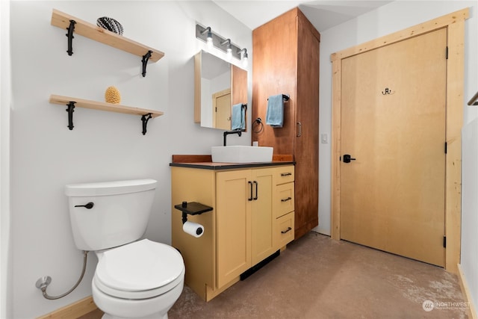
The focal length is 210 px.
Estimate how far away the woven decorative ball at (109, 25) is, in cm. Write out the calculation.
Edges: (96, 20), (123, 31)
Actual size ≈ 18.0 cm
Apparent size = √((123 − 96)² + (31 − 20)²) = 29 px
Distance = focal length × actual size ÷ apparent size = 210 × 18.0 ÷ 29 = 130.3 cm
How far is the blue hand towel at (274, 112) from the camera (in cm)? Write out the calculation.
Edges: (276, 94), (274, 127)
Actual size ≈ 33.7 cm
Apparent size = √((276 − 274)² + (127 − 94)²) = 33 px
Distance = focal length × actual size ÷ apparent size = 210 × 33.7 ÷ 33 = 214.5 cm
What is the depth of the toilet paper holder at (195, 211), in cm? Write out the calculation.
Edges: (182, 222), (213, 208)
Actual size ≈ 21.5 cm
Apparent size = √((213 − 182)² + (222 − 208)²) = 34 px
Distance = focal length × actual size ÷ apparent size = 210 × 21.5 ÷ 34 = 132.8 cm
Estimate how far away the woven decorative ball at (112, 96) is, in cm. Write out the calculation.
Edges: (112, 86), (112, 104)
Actual size ≈ 11.1 cm
Apparent size = 104 − 86 = 18 px
Distance = focal length × actual size ÷ apparent size = 210 × 11.1 ÷ 18 = 129.5 cm
